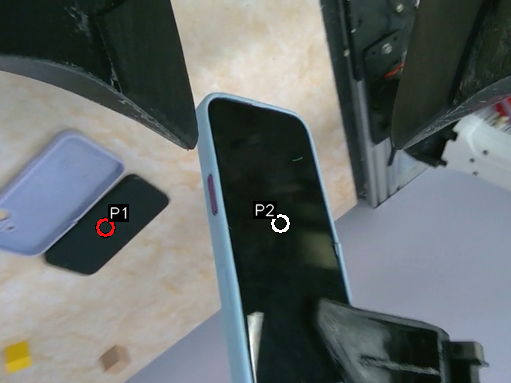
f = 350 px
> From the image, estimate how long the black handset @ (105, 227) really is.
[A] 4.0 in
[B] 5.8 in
[B]
